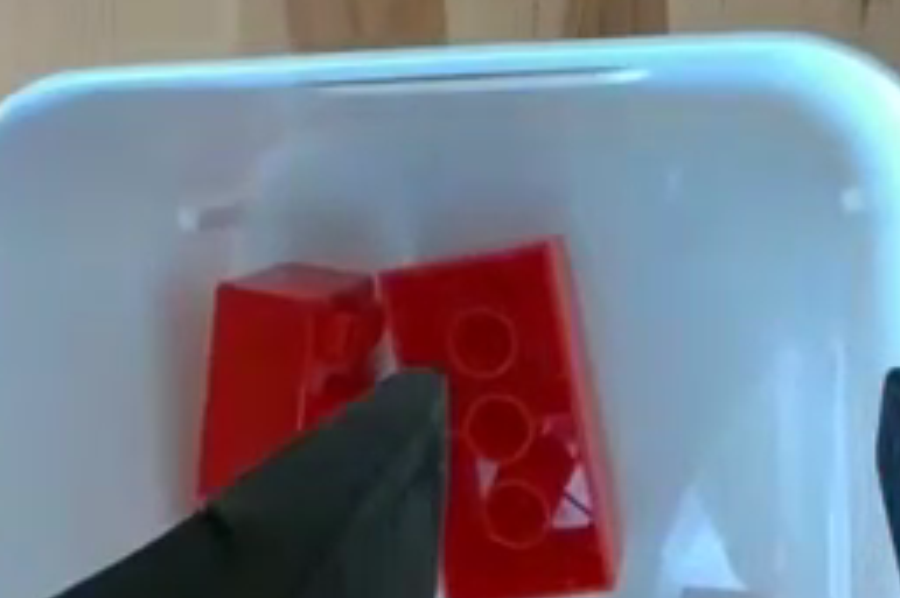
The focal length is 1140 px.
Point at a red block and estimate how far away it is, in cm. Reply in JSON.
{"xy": [481, 309], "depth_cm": 20.9}
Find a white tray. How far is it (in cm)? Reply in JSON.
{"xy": [730, 162], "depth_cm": 22.3}
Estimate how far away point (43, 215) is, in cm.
17.4
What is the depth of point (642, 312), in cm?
22.8
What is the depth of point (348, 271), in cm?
23.6
